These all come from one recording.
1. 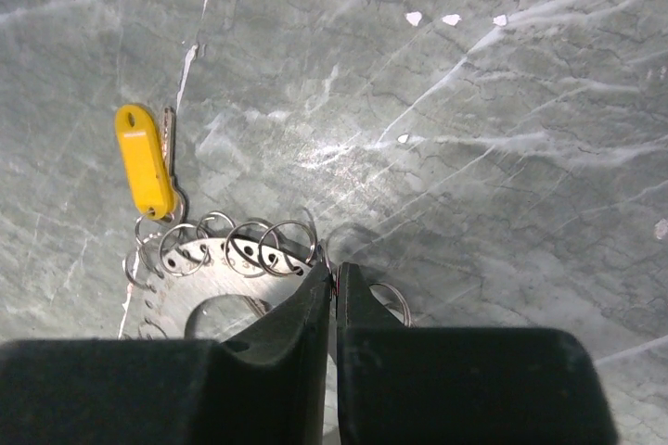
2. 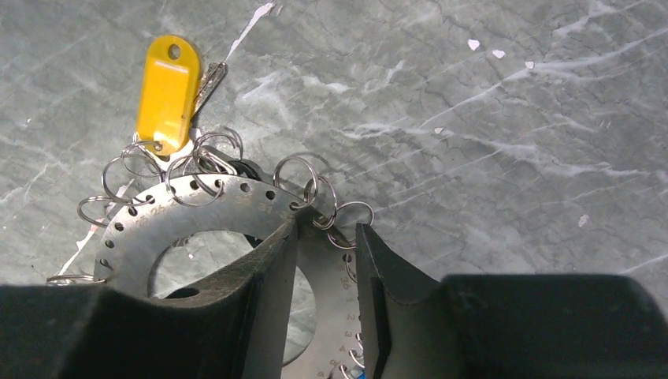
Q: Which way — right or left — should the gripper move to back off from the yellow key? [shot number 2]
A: right
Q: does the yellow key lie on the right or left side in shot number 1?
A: left
